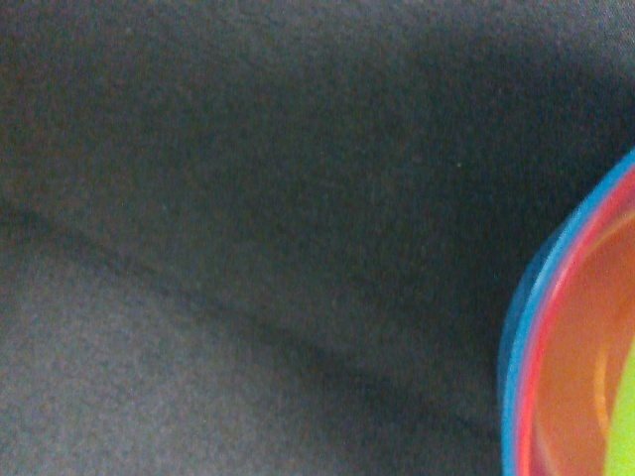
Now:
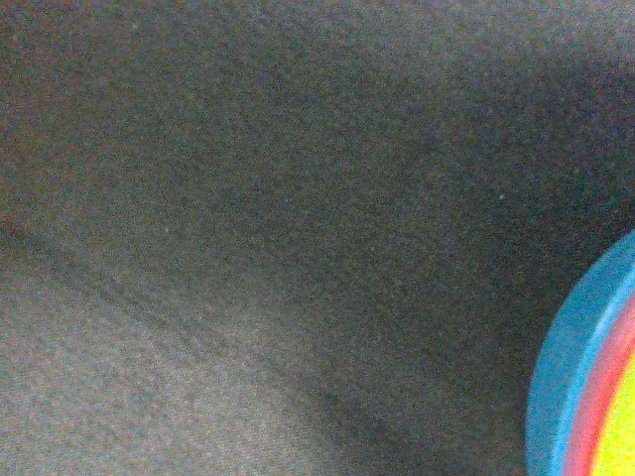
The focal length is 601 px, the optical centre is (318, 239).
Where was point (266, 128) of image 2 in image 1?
[248, 114]
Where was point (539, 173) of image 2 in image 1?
[491, 142]
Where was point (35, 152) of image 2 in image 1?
[45, 145]
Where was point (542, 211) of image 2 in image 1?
[496, 176]
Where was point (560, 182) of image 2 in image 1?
[510, 150]
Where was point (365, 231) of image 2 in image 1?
[341, 201]
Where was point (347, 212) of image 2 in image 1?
[324, 185]
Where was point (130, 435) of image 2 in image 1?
[141, 393]
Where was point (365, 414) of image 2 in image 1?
[348, 363]
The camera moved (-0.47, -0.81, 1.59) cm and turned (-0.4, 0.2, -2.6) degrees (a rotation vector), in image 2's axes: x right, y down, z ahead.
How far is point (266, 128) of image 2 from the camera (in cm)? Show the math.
Match in image 1: (248, 114)
Lens distortion: small
Without the rotation = (248, 114) rotated by (0.4, -0.2, 2.6) degrees = (252, 106)
Shift in y = 106 - 128 = -22 px
Pixels from centre = 106 - 239 = -133 px
Depth = (focal length * move down - pixels from centre * move ahead) / shift = (601 * (-0.81) - (-133) * 1.59) / (-22) = (-486.81 - (-211.47)) / (-22) = -275.34 / (-22) = 12.5 cm
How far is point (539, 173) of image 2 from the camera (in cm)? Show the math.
Match in image 1: (491, 142)
Lens distortion: small
Without the rotation = (491, 142) rotated by (0.4, -0.2, 2.6) degrees = (493, 146)
Shift in x = 493 - 539 = -46 px
Pixels from centre = 493 - 318 = 175 px
Depth = (focal length * move right - pixels from centre * move ahead) / shift = (601 * (-0.47) - 175 * 1.59) / (-46) = (-282.47 - 278.25) / (-46) = -560.72 / (-46) = 12.2 cm
